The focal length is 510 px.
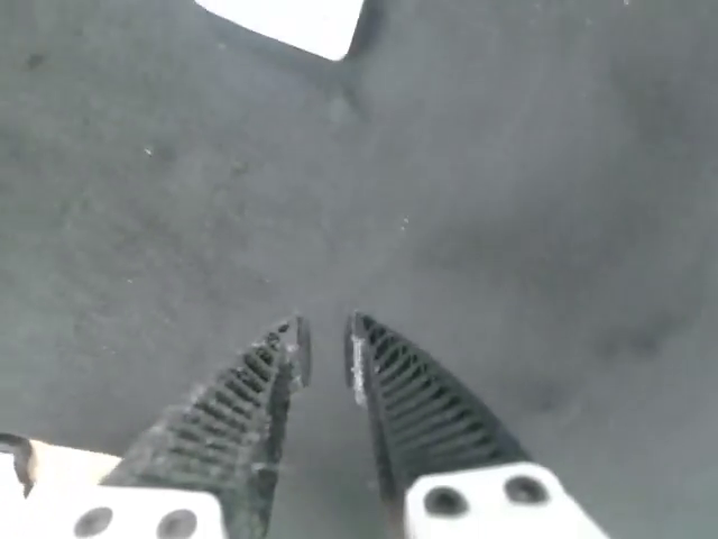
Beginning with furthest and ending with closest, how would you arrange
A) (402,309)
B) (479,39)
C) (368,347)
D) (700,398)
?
(700,398) > (402,309) > (479,39) > (368,347)

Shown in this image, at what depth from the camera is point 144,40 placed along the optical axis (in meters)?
0.167

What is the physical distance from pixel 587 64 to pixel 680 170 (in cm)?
6.0

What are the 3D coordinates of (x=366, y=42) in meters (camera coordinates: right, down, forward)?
(0.005, -0.075, 0.175)

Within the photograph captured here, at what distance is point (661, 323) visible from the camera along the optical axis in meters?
0.226

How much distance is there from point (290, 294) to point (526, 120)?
11.1cm

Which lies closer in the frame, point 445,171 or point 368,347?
point 368,347

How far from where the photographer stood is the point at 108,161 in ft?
0.582

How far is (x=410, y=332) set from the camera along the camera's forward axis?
212 mm

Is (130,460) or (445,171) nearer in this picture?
(130,460)

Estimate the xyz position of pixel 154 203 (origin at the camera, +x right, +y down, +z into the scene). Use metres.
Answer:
(-0.071, -0.021, 0.184)

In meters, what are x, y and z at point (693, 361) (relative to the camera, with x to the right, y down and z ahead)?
(0.157, 0.045, 0.234)

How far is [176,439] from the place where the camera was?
0.289ft

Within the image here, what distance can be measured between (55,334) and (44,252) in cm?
3.3

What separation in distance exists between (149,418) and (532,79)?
0.199m

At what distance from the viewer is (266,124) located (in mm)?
180

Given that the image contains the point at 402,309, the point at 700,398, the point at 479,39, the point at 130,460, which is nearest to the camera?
the point at 130,460

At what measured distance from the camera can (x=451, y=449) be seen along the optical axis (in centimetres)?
8.7

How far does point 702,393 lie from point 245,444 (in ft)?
0.793

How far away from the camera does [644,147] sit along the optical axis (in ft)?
0.653

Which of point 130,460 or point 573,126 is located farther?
point 573,126

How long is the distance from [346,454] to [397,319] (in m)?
0.068

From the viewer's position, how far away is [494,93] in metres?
0.186
